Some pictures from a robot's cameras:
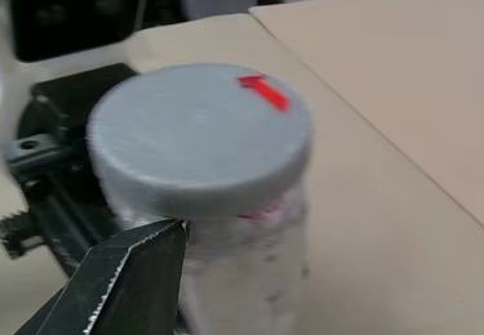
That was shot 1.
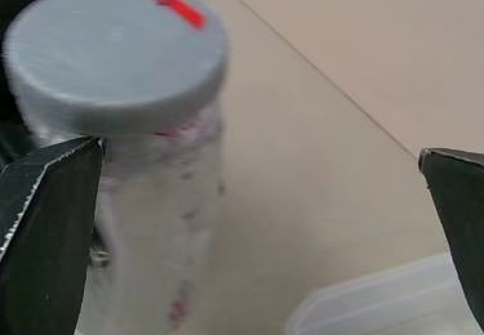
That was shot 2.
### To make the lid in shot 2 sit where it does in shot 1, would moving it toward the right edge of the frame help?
yes

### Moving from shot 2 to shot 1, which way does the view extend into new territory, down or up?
up

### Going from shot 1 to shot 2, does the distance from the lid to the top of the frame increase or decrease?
decrease

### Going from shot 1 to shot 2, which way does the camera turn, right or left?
right

